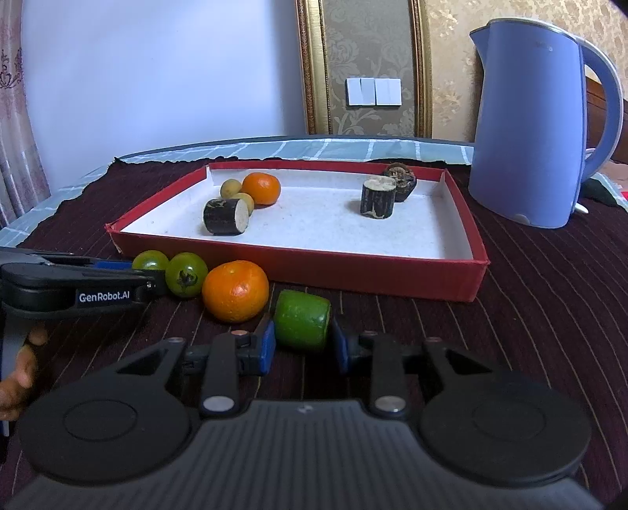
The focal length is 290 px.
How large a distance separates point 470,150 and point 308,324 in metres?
0.519

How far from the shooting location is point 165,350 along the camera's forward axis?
0.255 feet

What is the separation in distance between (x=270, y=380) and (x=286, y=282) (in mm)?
79

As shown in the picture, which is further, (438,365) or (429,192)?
(429,192)

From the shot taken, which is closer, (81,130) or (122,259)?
(122,259)

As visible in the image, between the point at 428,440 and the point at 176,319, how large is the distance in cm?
18.5

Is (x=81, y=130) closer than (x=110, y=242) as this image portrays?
No

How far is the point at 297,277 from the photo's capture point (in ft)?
0.658

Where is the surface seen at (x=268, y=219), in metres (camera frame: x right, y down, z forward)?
(-0.038, -0.031, 0.298)

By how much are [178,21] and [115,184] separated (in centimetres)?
70.4

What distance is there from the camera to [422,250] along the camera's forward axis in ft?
0.756

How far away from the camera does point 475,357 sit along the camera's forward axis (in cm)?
7.1

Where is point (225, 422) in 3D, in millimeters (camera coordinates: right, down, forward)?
(-16, 35, 50)

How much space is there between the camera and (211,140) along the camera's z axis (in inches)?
38.13

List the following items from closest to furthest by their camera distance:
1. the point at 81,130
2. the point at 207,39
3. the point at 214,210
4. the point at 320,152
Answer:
the point at 214,210
the point at 320,152
the point at 207,39
the point at 81,130

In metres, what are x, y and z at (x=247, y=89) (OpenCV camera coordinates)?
(-0.197, -0.547, 0.876)

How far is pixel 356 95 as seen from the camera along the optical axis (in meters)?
0.801

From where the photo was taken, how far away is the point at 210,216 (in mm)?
262

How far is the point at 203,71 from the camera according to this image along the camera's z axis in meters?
0.835

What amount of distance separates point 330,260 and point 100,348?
0.174m

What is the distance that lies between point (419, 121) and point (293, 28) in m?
0.519

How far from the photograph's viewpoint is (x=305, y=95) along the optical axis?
80.1 centimetres

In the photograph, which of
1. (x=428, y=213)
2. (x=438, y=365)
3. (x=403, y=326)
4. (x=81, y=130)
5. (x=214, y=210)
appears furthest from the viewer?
(x=81, y=130)
